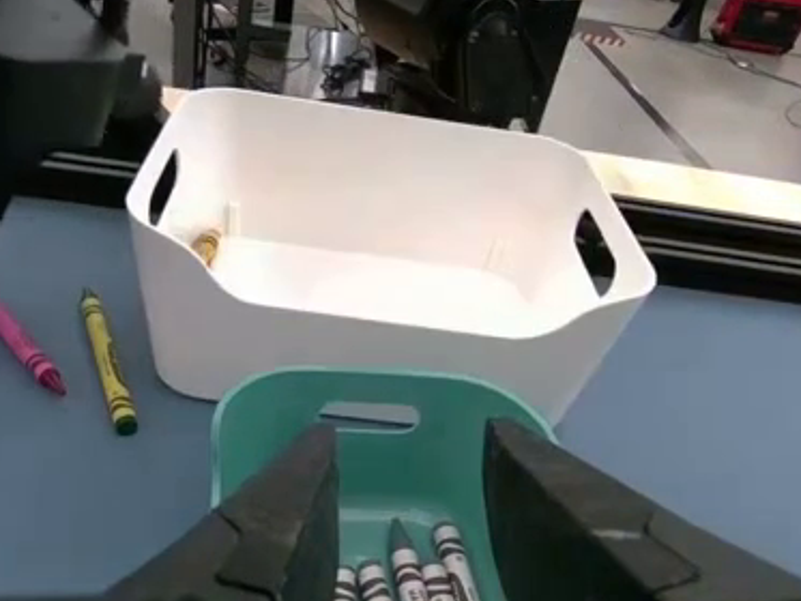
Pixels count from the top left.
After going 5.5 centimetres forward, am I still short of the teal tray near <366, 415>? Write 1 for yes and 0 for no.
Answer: 1
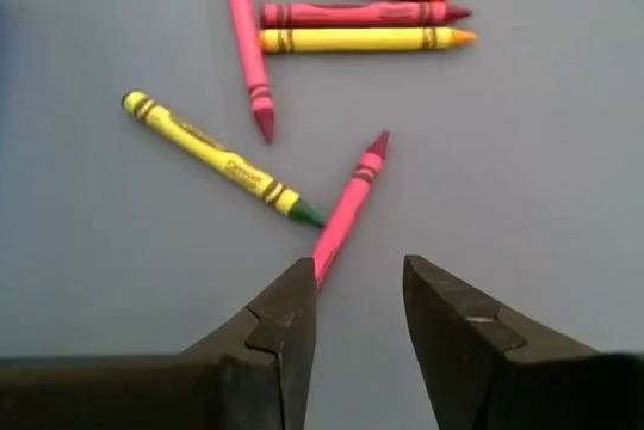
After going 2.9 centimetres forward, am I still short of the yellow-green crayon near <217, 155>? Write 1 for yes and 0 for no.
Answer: 1
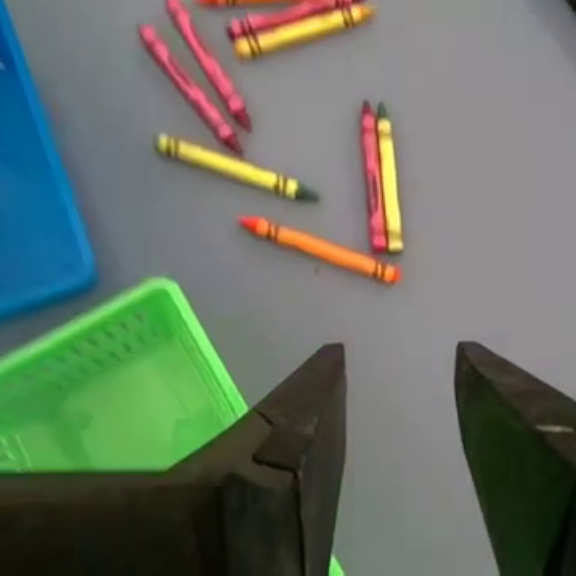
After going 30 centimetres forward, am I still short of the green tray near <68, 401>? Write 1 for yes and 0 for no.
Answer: 0
